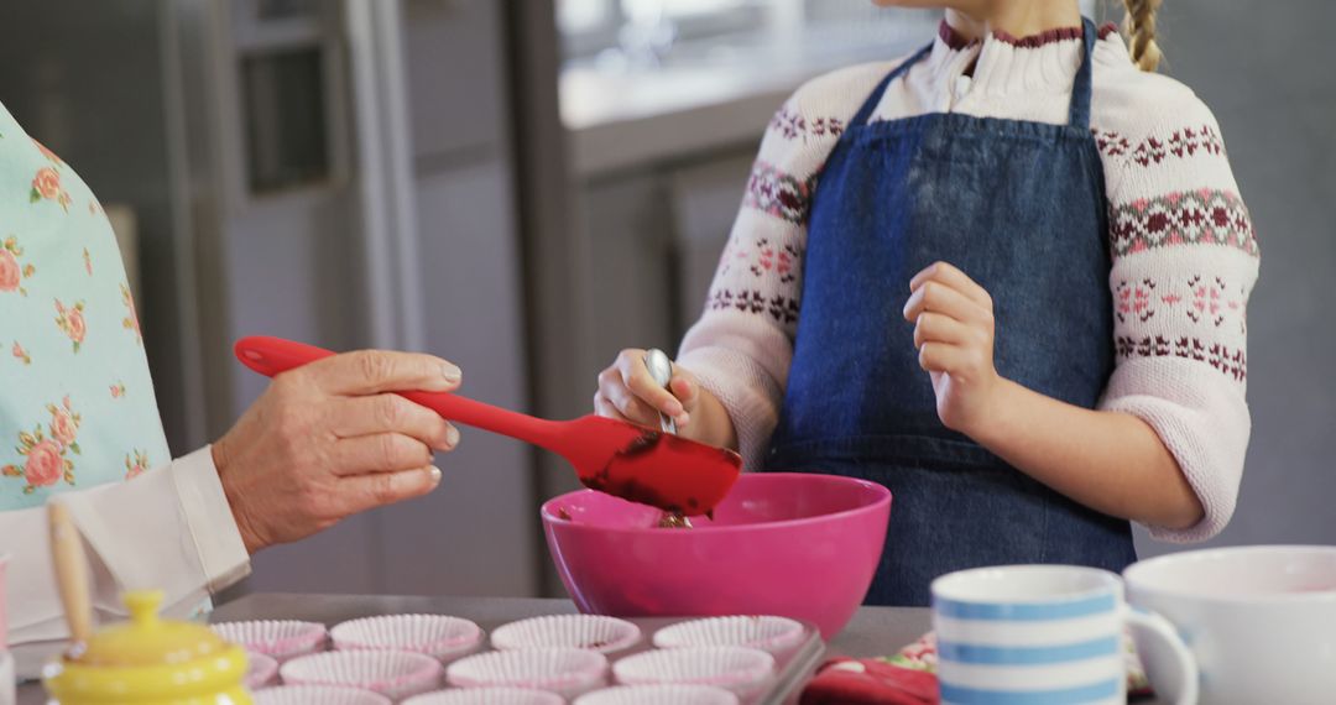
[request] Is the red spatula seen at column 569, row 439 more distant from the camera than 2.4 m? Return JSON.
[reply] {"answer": false}
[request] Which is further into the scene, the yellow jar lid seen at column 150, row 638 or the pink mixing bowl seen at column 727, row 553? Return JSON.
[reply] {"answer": "pink mixing bowl"}
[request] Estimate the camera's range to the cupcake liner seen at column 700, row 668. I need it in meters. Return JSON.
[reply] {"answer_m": 1.292}
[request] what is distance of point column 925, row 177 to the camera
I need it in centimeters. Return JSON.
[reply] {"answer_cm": 170.6}
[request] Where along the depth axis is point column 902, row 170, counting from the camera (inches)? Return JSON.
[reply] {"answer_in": 67.6}
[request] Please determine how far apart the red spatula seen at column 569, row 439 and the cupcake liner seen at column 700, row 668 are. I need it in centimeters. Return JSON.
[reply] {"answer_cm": 21.2}
